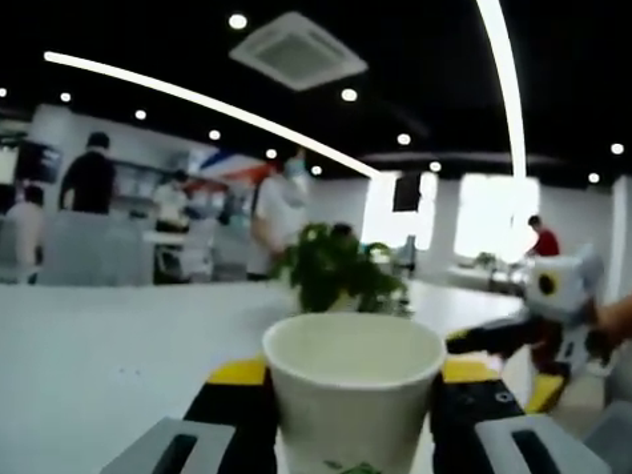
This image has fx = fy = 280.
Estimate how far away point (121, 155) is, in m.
3.536
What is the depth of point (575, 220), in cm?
395.9
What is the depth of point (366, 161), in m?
6.087
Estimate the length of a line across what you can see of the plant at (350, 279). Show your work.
True size ≈ 33.1 cm
Endpoints: (283, 256), (393, 295)
Size in the image = √((393 − 283)² + (295 − 256)²) = 117 px
